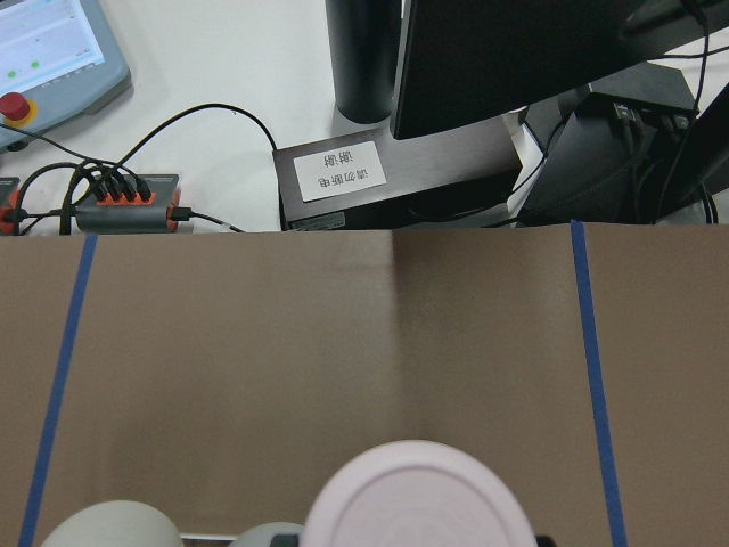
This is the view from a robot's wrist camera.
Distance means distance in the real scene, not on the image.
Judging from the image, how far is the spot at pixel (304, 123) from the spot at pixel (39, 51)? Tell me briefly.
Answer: Looks like 32.1 centimetres.
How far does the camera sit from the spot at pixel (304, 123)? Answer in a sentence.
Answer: It's about 60.0 centimetres away.
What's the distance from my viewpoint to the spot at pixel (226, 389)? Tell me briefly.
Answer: Roughly 39.0 centimetres from the viewpoint.
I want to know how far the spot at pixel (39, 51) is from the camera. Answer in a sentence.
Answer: It's roughly 60.8 centimetres from the lens.
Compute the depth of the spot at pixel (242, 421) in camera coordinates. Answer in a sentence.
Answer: It's 38.1 centimetres away.
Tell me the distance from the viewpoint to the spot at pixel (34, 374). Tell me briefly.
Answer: About 39.8 centimetres from the camera.
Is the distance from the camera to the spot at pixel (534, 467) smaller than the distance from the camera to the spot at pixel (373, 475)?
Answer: no
